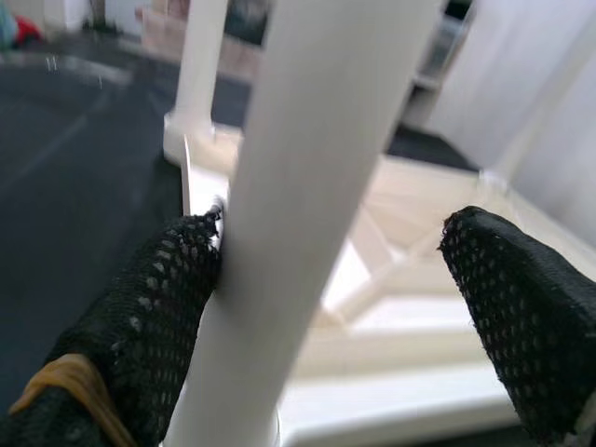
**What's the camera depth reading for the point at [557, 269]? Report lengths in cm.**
Approx. 6.7 centimetres

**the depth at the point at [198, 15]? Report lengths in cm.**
Approx. 31.4 centimetres

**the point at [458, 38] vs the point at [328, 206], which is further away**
The point at [458, 38]

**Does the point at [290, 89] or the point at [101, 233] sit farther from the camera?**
The point at [101, 233]

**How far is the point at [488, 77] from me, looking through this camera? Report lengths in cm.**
Approx. 84.5 centimetres

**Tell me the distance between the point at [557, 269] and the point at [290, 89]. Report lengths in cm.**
Approx. 6.0 centimetres

